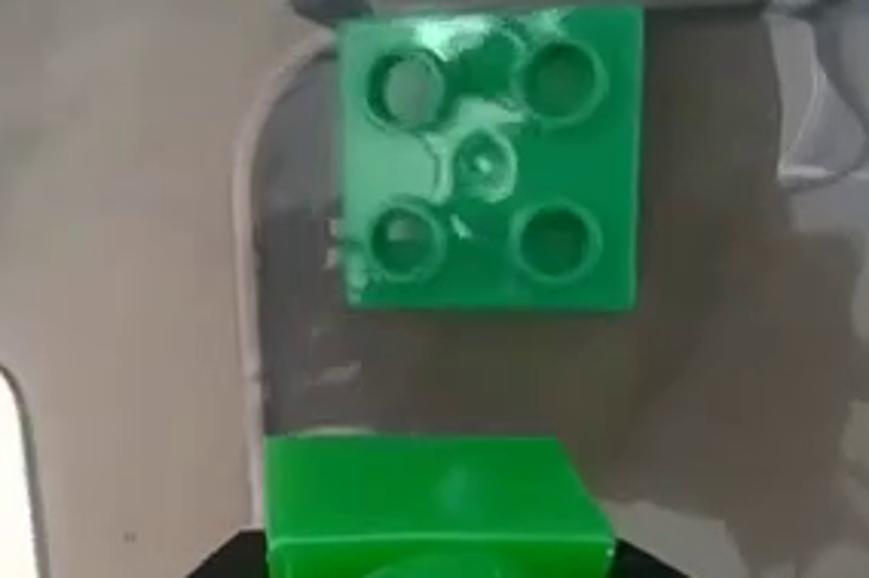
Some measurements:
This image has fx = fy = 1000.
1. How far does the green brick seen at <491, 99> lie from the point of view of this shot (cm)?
10.4 centimeters.
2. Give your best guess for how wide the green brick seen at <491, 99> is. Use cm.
3.1 centimeters.
